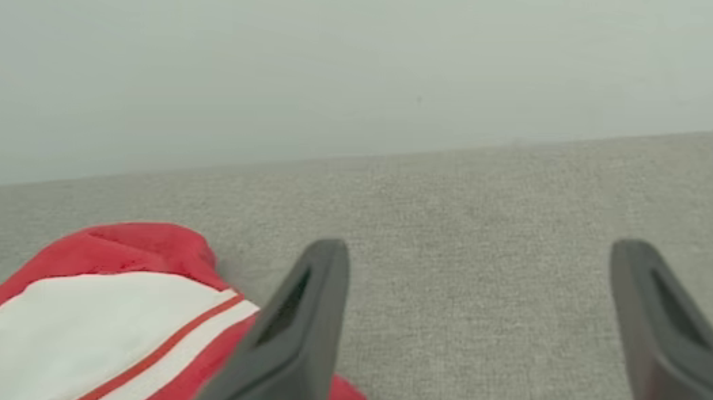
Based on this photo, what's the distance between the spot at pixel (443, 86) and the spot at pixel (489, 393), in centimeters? 39.9 centimeters
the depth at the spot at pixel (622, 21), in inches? 21.9 inches
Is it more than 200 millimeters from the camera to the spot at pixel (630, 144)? Yes
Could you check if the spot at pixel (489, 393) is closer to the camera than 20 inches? Yes
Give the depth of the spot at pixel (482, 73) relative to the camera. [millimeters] 602 millimeters
